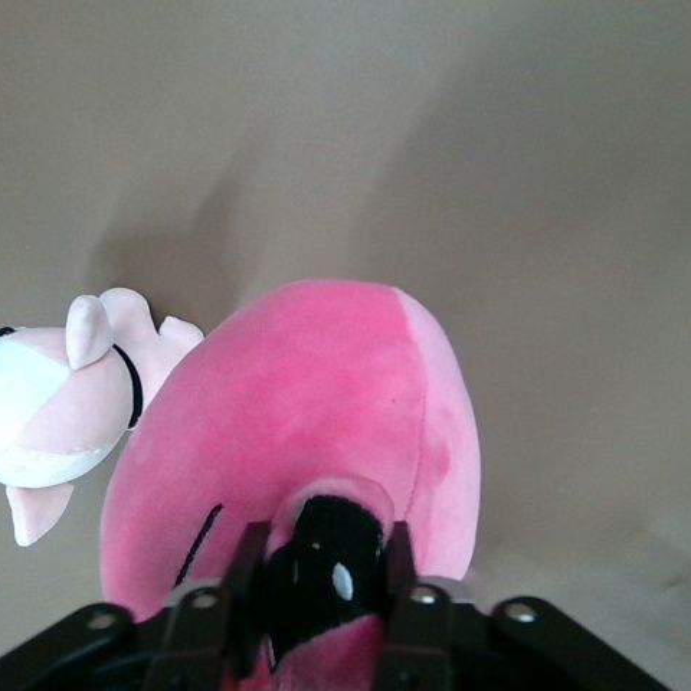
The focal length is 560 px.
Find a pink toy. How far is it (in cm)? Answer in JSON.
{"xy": [317, 418], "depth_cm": 17.0}
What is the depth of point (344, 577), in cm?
12.9
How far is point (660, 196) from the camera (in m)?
0.451
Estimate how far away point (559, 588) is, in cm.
59.1
